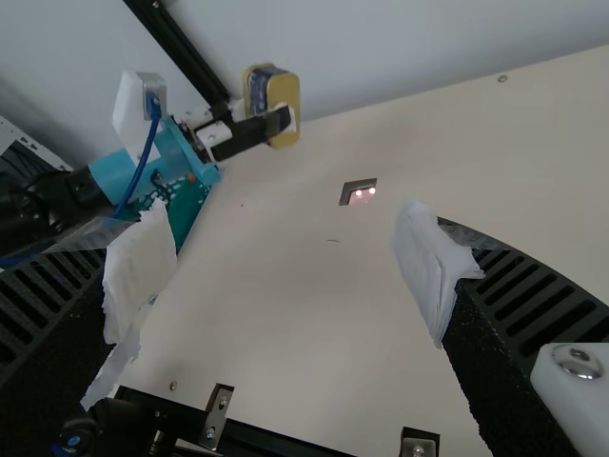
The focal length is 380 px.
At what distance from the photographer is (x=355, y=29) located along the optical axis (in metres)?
0.662

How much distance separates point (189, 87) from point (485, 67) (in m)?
0.635

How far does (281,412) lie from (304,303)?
0.498ft

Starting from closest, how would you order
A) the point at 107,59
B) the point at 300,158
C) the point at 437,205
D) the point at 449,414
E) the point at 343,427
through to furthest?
the point at 449,414
the point at 343,427
the point at 437,205
the point at 300,158
the point at 107,59

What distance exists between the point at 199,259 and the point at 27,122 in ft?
3.097

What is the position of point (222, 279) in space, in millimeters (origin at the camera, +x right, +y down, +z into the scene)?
(-151, 93, 677)

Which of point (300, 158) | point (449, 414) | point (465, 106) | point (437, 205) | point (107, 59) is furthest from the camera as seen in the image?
point (107, 59)

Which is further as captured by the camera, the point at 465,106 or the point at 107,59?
the point at 107,59

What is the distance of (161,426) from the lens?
564 mm

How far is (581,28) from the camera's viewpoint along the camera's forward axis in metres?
0.571

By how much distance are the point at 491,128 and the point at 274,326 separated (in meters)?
0.448

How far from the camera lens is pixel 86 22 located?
2.635ft

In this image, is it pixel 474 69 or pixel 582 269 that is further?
pixel 474 69

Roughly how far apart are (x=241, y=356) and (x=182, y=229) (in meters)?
0.350

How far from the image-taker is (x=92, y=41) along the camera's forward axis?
2.770 feet

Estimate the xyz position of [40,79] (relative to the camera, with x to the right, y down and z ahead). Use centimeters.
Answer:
(-72.6, -40.8, 101.3)

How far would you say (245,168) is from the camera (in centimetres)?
84.7

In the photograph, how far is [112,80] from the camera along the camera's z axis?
93.4 centimetres

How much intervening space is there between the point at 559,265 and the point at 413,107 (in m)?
0.386

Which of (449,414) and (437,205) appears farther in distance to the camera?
(437,205)

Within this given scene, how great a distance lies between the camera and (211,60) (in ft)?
2.612

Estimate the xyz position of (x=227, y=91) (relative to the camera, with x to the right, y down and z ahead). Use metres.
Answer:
(-0.177, -0.311, 0.850)

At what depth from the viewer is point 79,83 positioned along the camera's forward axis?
3.209 ft
